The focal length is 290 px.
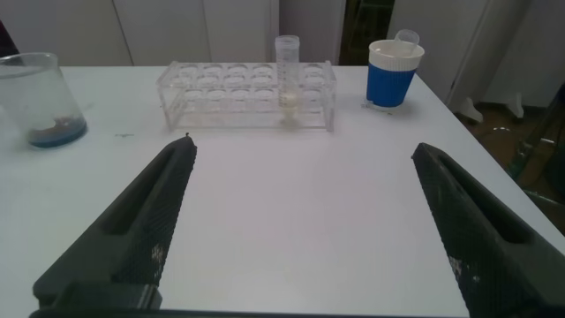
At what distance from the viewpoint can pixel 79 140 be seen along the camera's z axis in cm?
40.0

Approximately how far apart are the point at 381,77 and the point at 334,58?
873 millimetres

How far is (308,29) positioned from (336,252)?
112.4 centimetres

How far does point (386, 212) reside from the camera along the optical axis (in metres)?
0.296

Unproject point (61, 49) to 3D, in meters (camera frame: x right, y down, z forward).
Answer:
(-0.937, -0.485, 1.211)

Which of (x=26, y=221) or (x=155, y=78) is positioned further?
(x=155, y=78)

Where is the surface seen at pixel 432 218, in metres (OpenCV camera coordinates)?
(0.154, 0.057, 0.289)

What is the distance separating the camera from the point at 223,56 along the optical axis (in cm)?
129.1

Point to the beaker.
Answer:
(35,97)

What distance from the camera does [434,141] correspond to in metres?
0.392

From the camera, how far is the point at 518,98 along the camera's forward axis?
1.753 meters

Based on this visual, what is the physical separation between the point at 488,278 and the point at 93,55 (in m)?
1.608

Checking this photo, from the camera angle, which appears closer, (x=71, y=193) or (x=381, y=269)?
(x=381, y=269)

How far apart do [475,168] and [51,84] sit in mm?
531

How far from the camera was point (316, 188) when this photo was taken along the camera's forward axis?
0.323 metres

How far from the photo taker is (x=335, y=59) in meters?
1.238

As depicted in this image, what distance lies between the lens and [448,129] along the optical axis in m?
0.415

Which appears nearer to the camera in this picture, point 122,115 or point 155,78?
point 122,115
